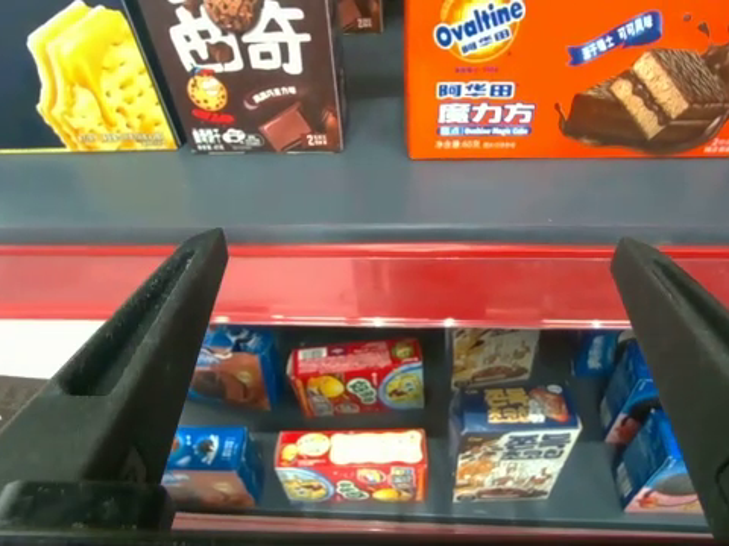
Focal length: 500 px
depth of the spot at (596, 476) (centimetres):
51
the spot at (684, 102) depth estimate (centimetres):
22
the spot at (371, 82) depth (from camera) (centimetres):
32
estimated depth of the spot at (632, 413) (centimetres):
50
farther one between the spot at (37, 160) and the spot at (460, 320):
spot at (37, 160)
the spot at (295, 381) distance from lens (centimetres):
56
